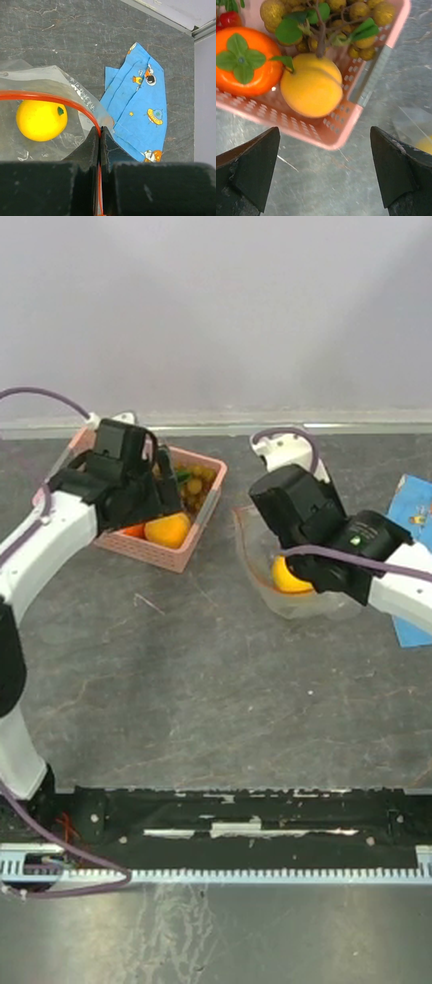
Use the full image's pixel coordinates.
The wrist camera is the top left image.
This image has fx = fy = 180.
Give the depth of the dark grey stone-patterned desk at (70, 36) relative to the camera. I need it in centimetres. 41.2 centimetres.
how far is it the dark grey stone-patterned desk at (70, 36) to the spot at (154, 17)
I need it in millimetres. 298 millimetres.
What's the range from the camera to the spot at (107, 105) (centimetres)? 43.2 centimetres.
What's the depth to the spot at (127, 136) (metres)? 0.446 metres.
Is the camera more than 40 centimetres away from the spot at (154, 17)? Yes.
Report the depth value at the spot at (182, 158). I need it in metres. 0.534 metres.
